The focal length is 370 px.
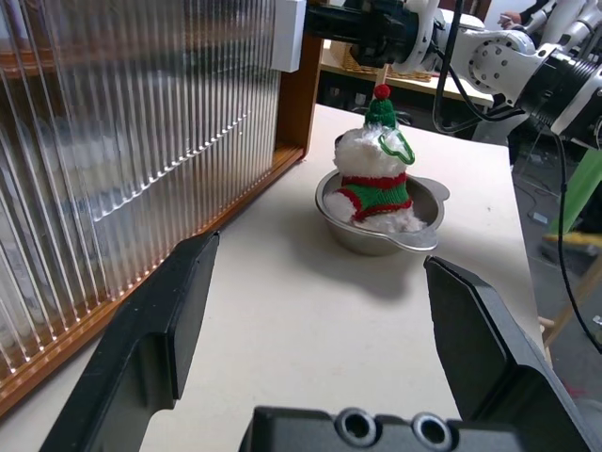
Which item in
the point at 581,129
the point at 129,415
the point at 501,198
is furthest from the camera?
the point at 501,198

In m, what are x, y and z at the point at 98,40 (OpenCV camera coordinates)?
(-0.093, -0.086, 0.170)

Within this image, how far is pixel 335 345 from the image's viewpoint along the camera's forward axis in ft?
0.80

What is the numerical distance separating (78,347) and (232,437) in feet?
0.33

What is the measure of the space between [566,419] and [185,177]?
0.24 meters

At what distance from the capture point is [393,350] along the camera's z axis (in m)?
0.24

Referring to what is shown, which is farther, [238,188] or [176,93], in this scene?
[238,188]

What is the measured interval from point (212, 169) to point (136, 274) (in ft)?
0.32

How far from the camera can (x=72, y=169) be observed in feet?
0.58

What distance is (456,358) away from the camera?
0.09 metres

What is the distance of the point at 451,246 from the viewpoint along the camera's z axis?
1.184 ft

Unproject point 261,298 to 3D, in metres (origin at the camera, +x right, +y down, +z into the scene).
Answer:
(-0.028, 0.052, 0.273)

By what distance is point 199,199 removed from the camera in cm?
28.4

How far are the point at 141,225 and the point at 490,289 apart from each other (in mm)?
205

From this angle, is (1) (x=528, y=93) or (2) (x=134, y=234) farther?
(1) (x=528, y=93)

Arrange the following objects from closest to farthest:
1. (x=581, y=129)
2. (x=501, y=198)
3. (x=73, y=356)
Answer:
(x=73, y=356) < (x=581, y=129) < (x=501, y=198)

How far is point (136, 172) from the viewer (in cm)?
21.5

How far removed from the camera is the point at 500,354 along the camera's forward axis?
7.1 centimetres

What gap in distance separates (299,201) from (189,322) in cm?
32.3

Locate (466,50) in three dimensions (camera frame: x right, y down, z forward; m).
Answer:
(0.151, -0.162, 0.335)

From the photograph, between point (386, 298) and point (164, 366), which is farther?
point (386, 298)

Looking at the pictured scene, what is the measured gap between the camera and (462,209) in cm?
42.7

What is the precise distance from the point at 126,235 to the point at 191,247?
0.15 m
